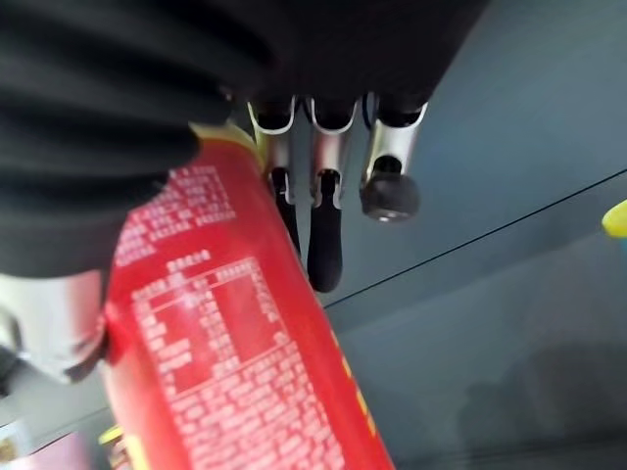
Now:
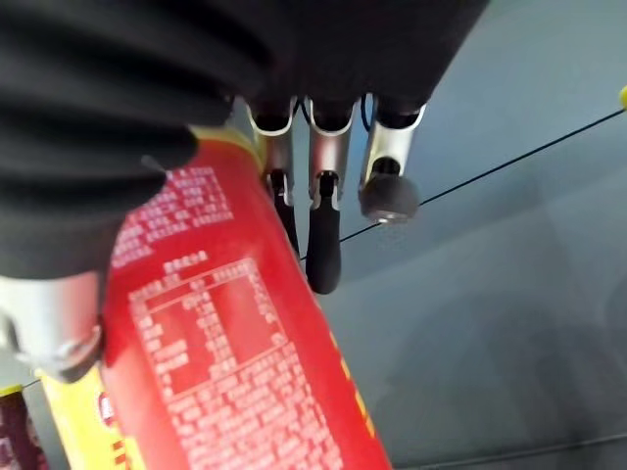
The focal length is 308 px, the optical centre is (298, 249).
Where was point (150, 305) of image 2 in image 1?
moved
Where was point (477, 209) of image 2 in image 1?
[524, 243]
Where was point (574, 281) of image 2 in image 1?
[611, 304]
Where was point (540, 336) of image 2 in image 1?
[581, 348]
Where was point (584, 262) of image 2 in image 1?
[619, 289]
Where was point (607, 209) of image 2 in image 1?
out of view
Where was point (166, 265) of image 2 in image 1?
moved
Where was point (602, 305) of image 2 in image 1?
out of view
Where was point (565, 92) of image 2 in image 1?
[602, 141]
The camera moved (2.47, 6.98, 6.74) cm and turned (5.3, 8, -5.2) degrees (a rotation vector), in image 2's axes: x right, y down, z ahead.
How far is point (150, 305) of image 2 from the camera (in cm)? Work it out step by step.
Match in image 1: it moved, so can't triangulate
Estimated depth ≈ 7.6 cm
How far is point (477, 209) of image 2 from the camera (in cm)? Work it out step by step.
Match in image 1: (524, 243)
Lens distortion: small
With the camera's turn undone = (524, 243) rotated by (-5.3, -8, 5.2) degrees = (463, 288)
Shift in y = 288 - 209 = 79 px
Pixels from centre = 288 - 249 = 39 px
Depth = (focal length * move down - pixels from centre * move ahead) / shift = (308 * 6.98 - 39 * 6.74) / 79 = (2149.84 - 262.86) / 79 = 1886.98 / 79 = 23.9 cm
